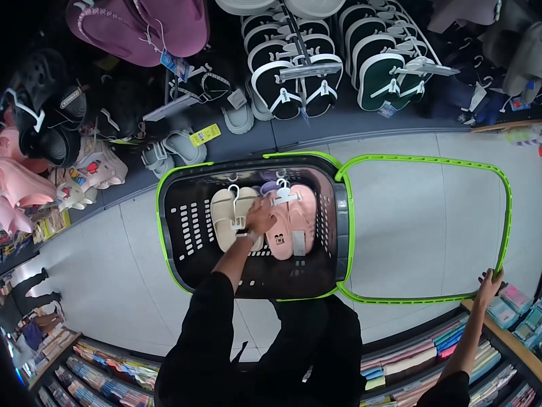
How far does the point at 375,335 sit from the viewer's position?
936mm

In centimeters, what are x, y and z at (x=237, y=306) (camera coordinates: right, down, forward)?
(-19.3, 55.1, 101.7)

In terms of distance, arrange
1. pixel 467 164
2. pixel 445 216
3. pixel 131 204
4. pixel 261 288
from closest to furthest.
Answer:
pixel 467 164 < pixel 261 288 < pixel 445 216 < pixel 131 204

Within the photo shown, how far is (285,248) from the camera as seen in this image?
2.250ft

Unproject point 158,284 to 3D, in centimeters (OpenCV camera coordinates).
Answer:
(-72.4, 48.8, 109.7)

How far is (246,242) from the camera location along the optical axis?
514 mm

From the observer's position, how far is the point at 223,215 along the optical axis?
76.0cm

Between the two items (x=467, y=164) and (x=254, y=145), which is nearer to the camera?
(x=467, y=164)

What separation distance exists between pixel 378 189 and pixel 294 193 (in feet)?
1.488

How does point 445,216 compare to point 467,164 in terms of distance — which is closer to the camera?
point 467,164

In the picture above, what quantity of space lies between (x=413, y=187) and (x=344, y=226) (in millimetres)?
685

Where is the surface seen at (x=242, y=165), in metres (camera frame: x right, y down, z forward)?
(-0.070, -0.092, 0.496)

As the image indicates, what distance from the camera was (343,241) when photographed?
457 millimetres

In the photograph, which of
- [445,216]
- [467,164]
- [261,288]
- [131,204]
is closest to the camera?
[467,164]

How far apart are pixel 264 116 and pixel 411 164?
0.740 metres

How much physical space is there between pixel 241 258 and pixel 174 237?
0.244 meters

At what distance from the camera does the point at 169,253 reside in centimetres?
56.2

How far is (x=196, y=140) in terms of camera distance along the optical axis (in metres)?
0.721

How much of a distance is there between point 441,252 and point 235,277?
3.718ft

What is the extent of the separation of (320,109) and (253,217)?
0.373 meters

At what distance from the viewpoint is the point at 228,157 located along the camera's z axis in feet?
2.585

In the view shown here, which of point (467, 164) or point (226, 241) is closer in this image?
point (467, 164)

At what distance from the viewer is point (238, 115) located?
0.698 meters
